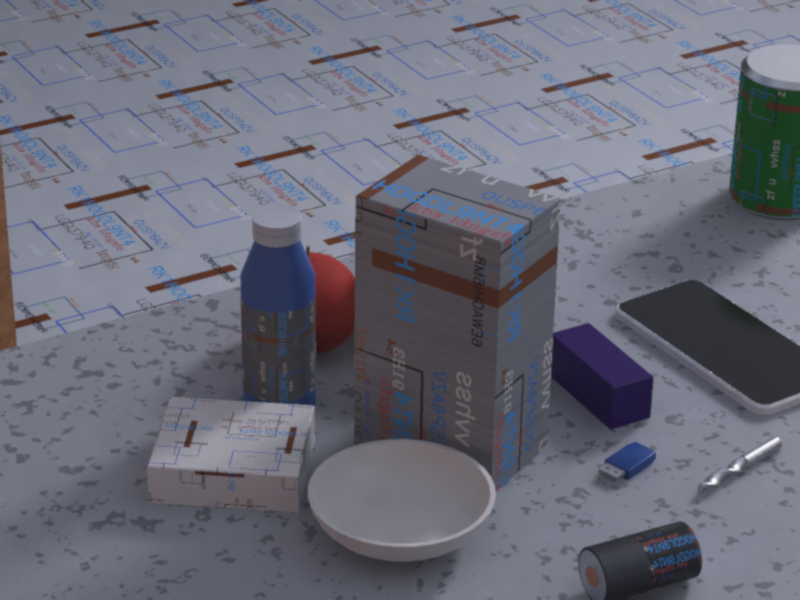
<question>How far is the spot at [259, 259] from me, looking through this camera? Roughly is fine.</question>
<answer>approx. 139 centimeters</answer>
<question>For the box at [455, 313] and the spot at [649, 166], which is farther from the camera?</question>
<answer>the spot at [649, 166]</answer>
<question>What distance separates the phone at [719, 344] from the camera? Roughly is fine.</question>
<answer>approx. 151 centimeters</answer>
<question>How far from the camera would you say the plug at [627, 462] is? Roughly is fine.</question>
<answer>approx. 139 centimeters</answer>
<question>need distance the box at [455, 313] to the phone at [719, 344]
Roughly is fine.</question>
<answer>approx. 26 centimeters</answer>
